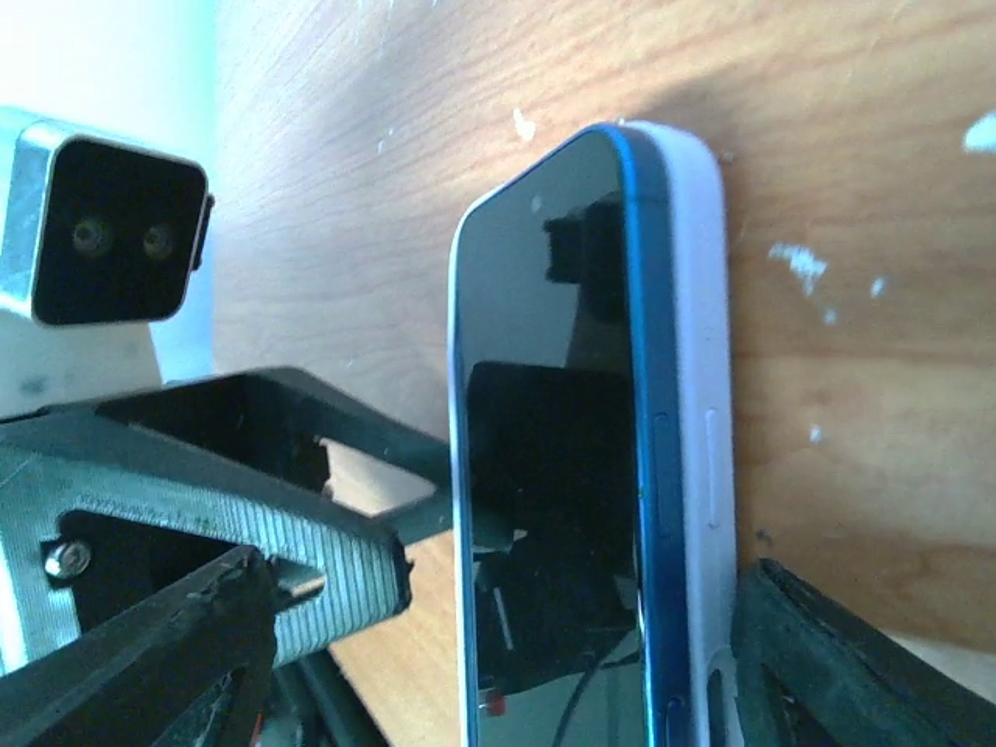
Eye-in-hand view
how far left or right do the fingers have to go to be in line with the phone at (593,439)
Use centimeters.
1.4 cm to the right.
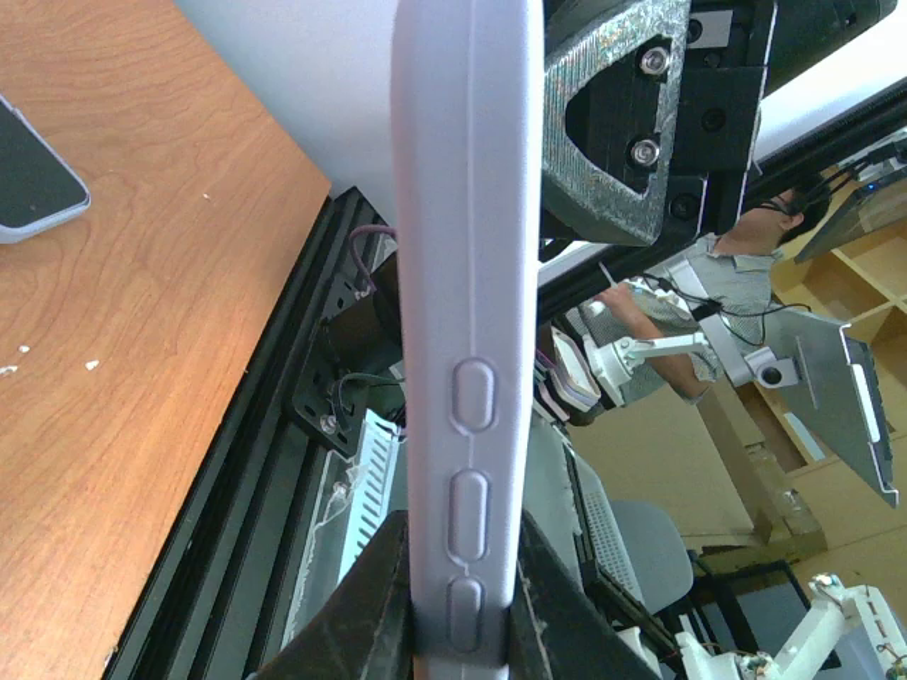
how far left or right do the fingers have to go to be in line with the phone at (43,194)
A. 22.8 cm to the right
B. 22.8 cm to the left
B
